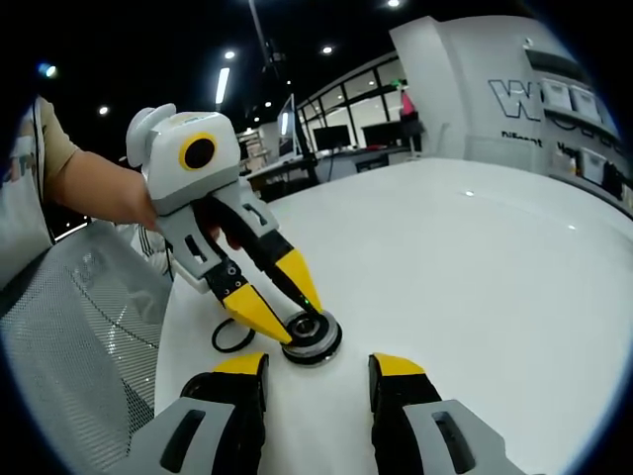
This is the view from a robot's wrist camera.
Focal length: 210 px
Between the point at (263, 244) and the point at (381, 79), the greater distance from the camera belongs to the point at (381, 79).
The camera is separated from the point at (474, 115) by 1.3 meters.
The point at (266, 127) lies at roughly 4.3 meters from the camera.
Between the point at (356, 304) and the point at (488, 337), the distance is 0.1 meters.
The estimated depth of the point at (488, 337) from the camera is 0.1 meters.
